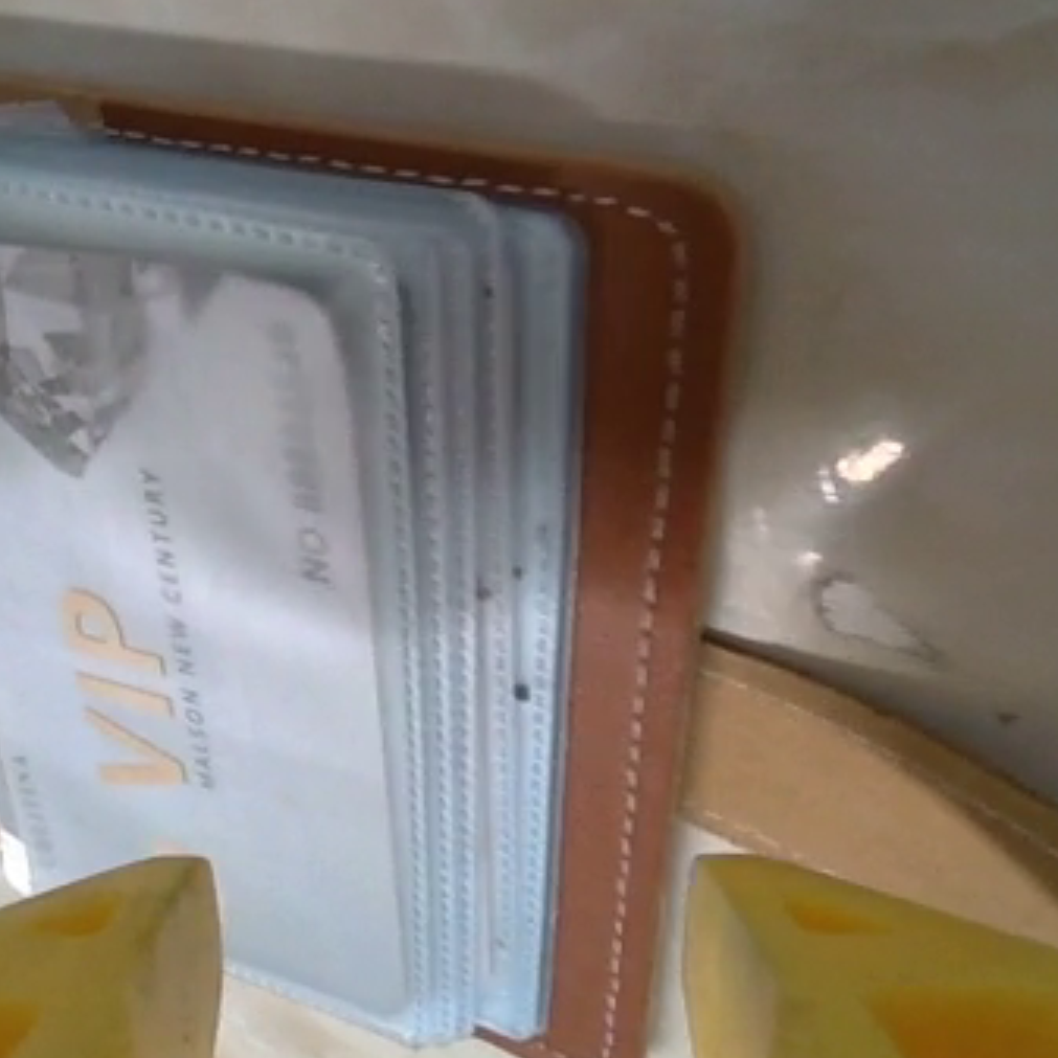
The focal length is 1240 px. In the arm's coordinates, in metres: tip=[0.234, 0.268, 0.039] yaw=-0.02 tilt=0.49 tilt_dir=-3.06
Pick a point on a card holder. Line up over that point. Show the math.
Card holder: pixel (657, 230)
Where the gripper would land: (580, 717)
Gap right in the picture ≈ 0.002 m
Gap up in the picture ≈ 0.045 m
Picture right, in the arm's axes = (cos(yaw), sin(yaw)) = (cos(-0.02), sin(-0.02)) = (1.000, -0.020)
Picture up, in the arm's axes = (-sin(yaw), cos(yaw)) = (0.020, 1.000)
Move = gap right * picture right + gap up * picture up = 0.002 * (1.000, -0.020) + 0.045 * (0.020, 1.000) = (0.003, 0.045) m
New position = tip + move = (0.234, 0.268) + (0.003, 0.045) = (0.237, 0.313) m
Length of the move = sqrt(0.003^2 + 0.045^2) = 0.045 m
Lined up before moving (within 0.02 m)? 0.045 >= 0.02, so no
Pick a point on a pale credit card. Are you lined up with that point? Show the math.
Pale credit card: pixel (120, 431)
Where the gripper would land: (580, 717)
Gap right in the picture ≈ -0.041 m
Gap up in the picture ≈ 0.024 m
Picture right, in the arm's axes = (cos(yaw), sin(yaw)) = (cos(-0.02), sin(-0.02)) = (1.000, -0.020)
Picture up, in the arm's axes = (-sin(yaw), cos(yaw)) = (0.020, 1.000)
Move = gap right * picture right + gap up * picture up = -0.041 * (1.000, -0.020) + 0.024 * (0.020, 1.000) = (-0.041, 0.025) m
New position = tip + move = (0.234, 0.268) + (-0.041, 0.025) = (0.193, 0.293) m
Length of the move = sqrt((-0.041)^2 + 0.025^2) = 0.048 m
Lined up (within 0.02 m)? 0.048 >= 0.02, so no
